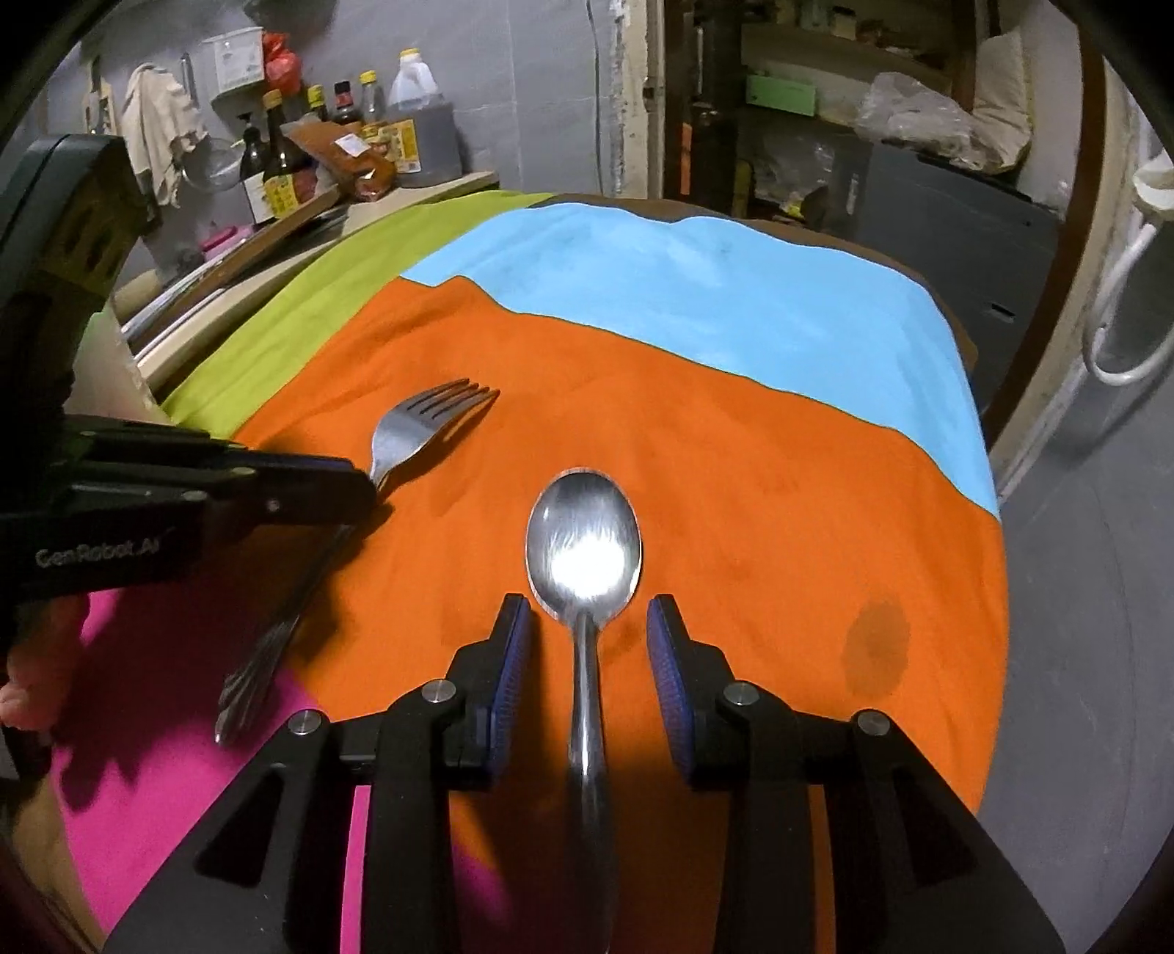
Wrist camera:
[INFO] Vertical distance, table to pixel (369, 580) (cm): 0.0
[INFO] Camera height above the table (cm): 11.7
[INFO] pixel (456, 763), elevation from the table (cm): 3.9
